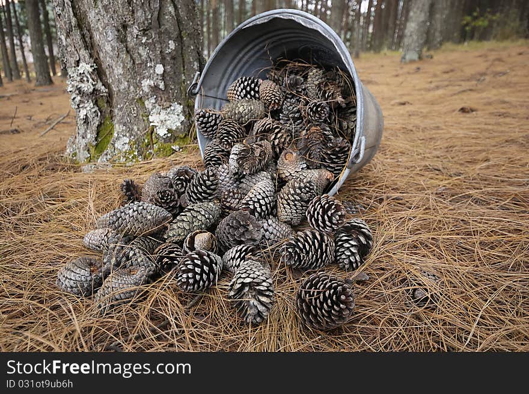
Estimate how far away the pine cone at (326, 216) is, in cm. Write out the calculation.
Edge pixels: (306, 213), (346, 213)
Real size ~ 6.0 cm
Size in pixels = 346 - 306 = 40 px
Focal length ~ 320 px
Depth = focal length * real size / size in pixels = 320 * 6.0 / 40 = 48.0 cm
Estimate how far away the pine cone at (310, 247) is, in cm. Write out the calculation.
Edge pixels: (278, 250), (334, 249)
Real size ~ 7.8 cm
Size in pixels = sqrt((334 - 278)**2 + (250 - 249)**2) = 56 px
Depth = focal length * real size / size in pixels = 320 * 7.8 / 56 = 44.6 cm
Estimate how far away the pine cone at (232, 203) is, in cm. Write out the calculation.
Edge pixels: (228, 188), (228, 214)
Real size ~ 4.5 cm
Size in pixels = 214 - 188 = 26 px
Depth = focal length * real size / size in pixels = 320 * 4.5 / 26 = 55.4 cm
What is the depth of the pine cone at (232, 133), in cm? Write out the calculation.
Edge pixels: (219, 143), (239, 123)
Real size ~ 5.6 cm
Size in pixels = sqrt((239 - 219)**2 + (143 - 123)**2) = 28 px
Depth = focal length * real size / size in pixels = 320 * 5.6 / 28 = 64.0 cm
